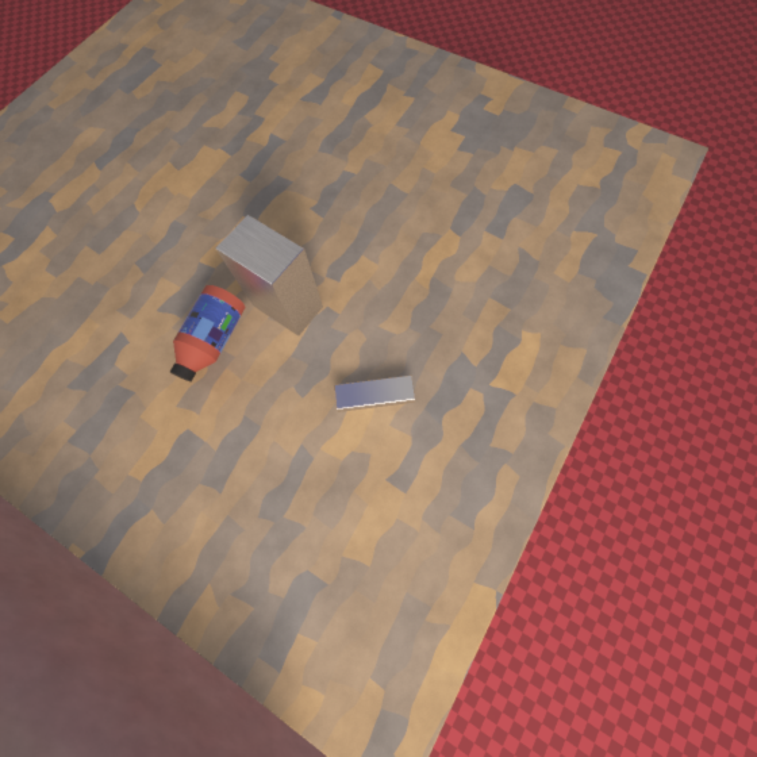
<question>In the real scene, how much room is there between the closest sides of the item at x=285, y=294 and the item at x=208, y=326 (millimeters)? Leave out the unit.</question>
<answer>12</answer>
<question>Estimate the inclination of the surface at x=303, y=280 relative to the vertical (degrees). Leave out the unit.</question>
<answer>0</answer>
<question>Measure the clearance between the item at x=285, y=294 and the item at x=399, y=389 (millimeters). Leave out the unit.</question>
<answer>99</answer>
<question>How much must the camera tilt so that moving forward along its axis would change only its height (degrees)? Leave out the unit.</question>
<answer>19</answer>
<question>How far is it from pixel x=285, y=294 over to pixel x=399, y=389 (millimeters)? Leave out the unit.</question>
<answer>191</answer>
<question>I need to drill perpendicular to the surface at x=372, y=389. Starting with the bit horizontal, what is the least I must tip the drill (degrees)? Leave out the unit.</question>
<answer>90</answer>
